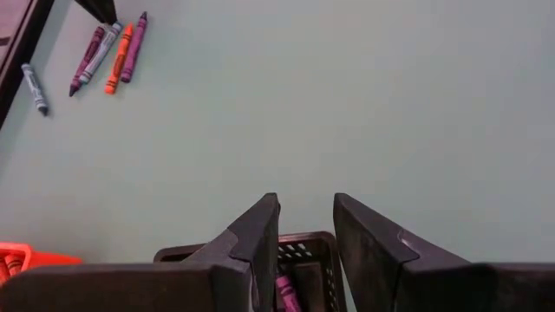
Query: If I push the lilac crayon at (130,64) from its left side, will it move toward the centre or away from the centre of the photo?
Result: toward the centre
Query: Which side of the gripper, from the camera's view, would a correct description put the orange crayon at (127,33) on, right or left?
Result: left
